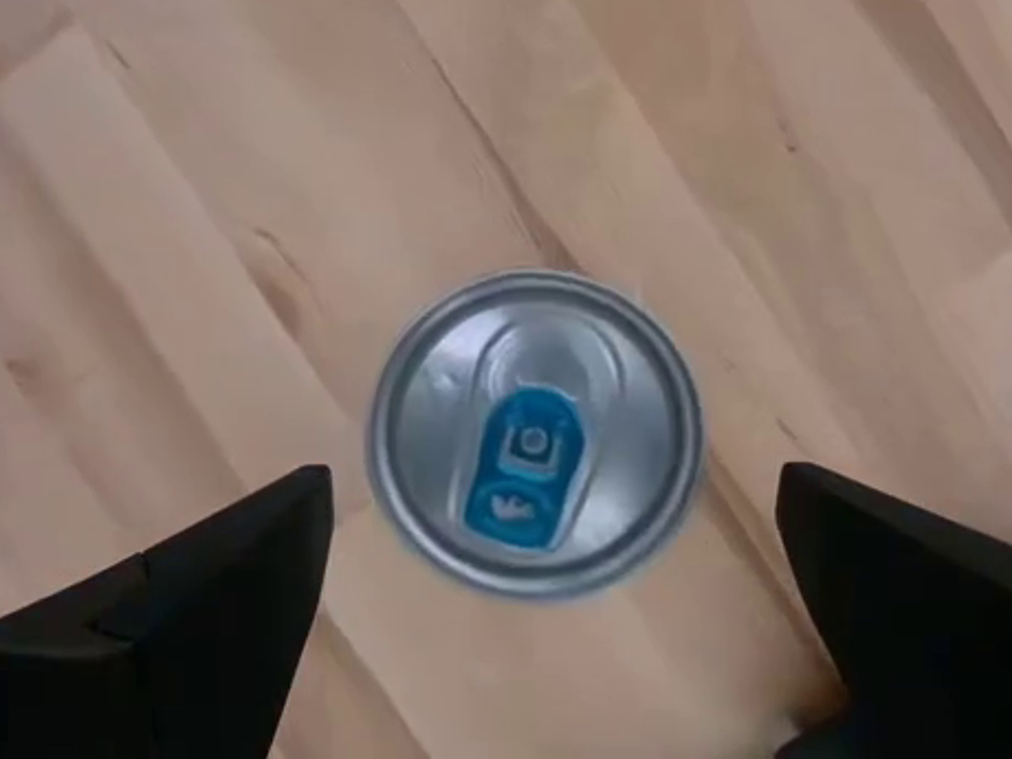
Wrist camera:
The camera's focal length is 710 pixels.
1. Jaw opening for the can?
About 115 millimetres.
